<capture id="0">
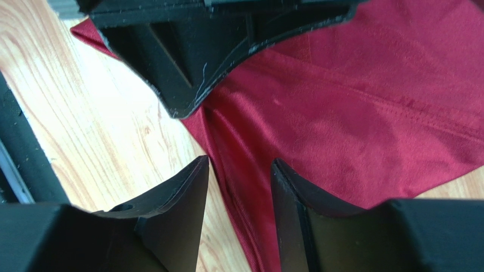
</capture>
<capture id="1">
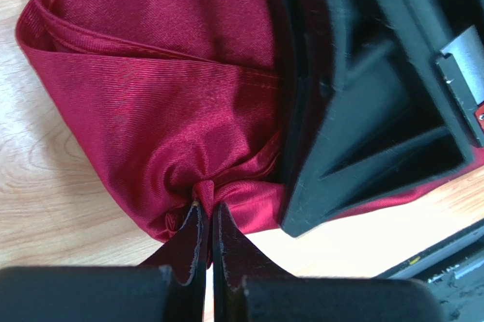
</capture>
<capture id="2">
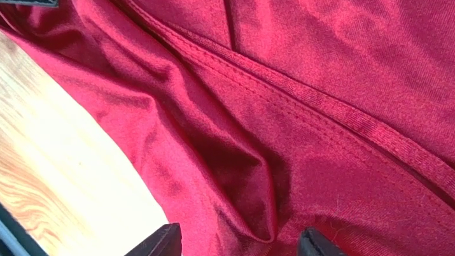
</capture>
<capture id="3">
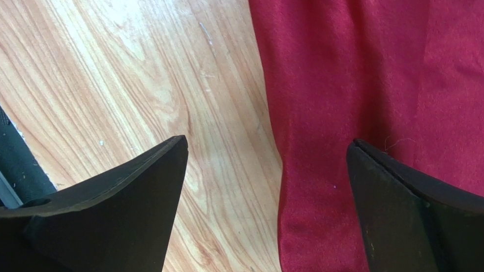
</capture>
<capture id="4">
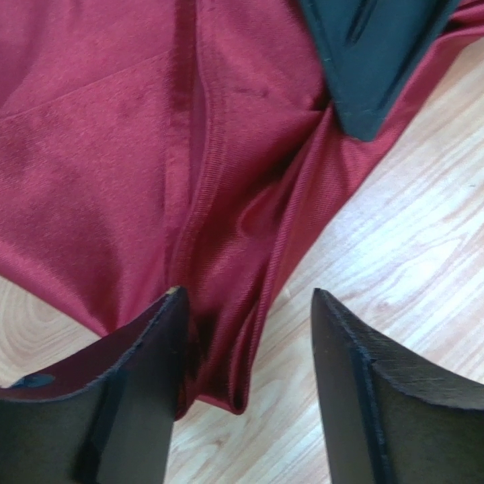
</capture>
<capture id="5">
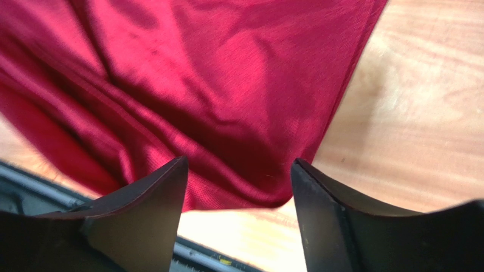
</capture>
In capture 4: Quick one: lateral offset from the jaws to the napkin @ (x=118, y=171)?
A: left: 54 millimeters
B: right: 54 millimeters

A

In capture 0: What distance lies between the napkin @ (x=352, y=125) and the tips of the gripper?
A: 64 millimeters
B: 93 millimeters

B

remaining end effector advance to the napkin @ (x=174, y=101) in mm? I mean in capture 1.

25 millimeters

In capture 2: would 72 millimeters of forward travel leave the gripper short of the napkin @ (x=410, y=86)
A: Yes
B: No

B

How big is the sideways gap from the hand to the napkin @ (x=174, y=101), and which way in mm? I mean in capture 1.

left: 15 millimeters

